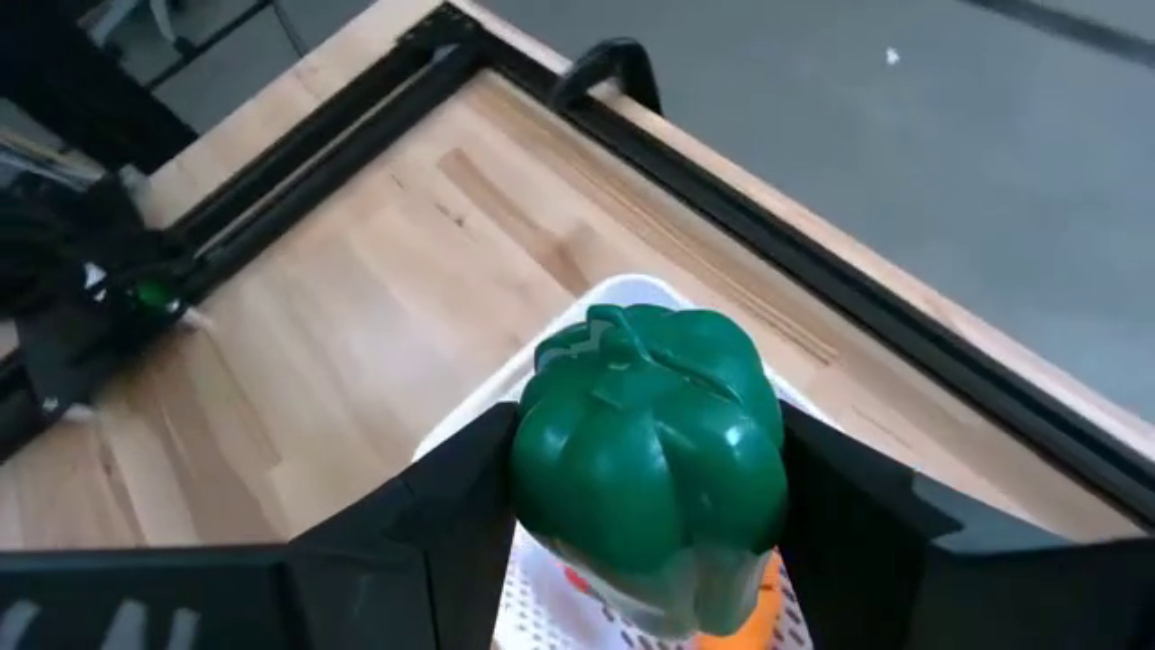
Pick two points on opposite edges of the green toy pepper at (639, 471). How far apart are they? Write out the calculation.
Actual size ≈ 4.0 cm
Endpoints: (511, 471), (785, 471)
Apparent size = 785 - 511 = 274 px
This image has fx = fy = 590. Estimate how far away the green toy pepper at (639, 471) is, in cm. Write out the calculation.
Depth = focal length * actual size / apparent size = 590 * 4.0 / 274 = 8.6 cm
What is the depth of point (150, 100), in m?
0.81
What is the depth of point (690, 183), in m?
0.39
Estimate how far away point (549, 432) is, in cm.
8.4
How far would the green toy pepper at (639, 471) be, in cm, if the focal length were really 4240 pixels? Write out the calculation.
Depth = focal length * actual size / apparent size = 4240 * 4.0 / 274 = 61.9 cm
